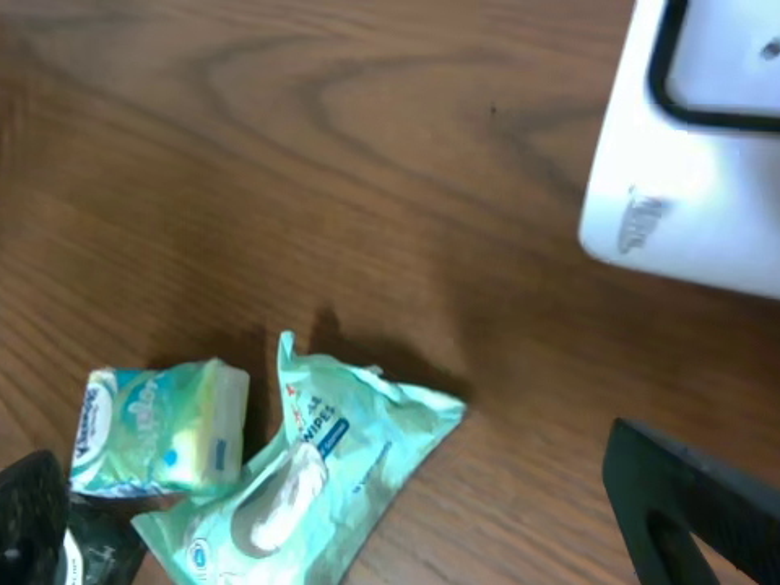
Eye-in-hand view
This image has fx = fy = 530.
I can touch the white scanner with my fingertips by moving 4.5 inches to the right, 1.8 inches up and 3.1 inches forward.
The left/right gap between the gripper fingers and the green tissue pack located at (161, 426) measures 2.6 inches to the left.
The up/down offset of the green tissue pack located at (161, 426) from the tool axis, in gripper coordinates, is 2.7 inches down.
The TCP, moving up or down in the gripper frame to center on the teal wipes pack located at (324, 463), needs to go 2.3 inches down.
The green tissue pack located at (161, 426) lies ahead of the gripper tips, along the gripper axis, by 4.0 inches.
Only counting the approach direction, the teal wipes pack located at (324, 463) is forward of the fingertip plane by 2.7 inches.
